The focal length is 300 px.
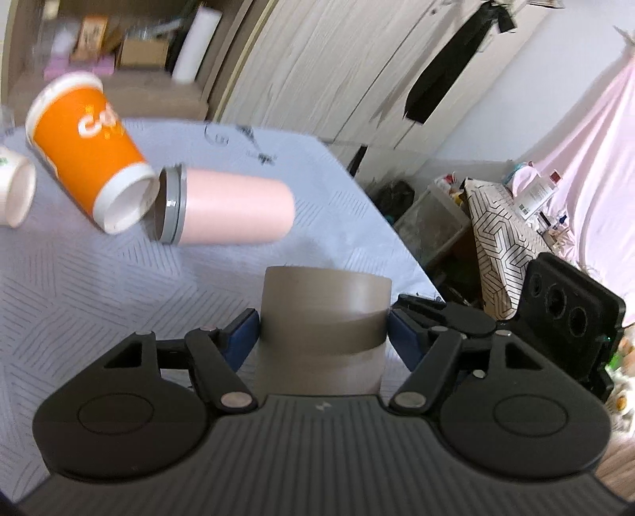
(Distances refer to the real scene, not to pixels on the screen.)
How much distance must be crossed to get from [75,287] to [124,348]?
0.130 metres

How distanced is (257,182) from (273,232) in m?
0.046

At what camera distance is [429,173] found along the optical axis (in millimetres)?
1394

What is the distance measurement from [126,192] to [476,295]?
44.75 inches

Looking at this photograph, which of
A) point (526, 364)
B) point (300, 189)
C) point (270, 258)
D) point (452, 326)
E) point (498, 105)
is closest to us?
point (526, 364)

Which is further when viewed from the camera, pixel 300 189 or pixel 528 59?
pixel 528 59

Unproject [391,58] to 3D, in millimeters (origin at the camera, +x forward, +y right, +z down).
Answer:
(666, 192, -497)

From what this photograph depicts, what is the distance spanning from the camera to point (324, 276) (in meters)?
0.124

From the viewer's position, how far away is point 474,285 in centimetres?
101.7

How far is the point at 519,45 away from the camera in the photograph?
87.0cm

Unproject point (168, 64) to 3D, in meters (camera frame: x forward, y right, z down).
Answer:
(0.538, -0.362, -0.423)

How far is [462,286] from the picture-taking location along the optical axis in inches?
41.62

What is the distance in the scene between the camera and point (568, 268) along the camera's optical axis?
0.420 feet

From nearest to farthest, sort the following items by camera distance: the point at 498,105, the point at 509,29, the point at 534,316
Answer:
the point at 534,316
the point at 509,29
the point at 498,105

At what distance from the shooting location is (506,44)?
827 mm

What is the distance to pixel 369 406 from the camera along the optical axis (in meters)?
0.057

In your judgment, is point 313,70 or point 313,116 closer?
point 313,70

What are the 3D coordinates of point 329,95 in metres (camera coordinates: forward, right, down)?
(0.692, 0.022, -0.379)

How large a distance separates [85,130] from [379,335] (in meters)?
0.237

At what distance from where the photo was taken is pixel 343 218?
0.375 meters

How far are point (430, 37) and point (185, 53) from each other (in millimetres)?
645

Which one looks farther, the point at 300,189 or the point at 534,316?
the point at 300,189

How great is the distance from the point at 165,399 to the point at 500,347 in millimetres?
95
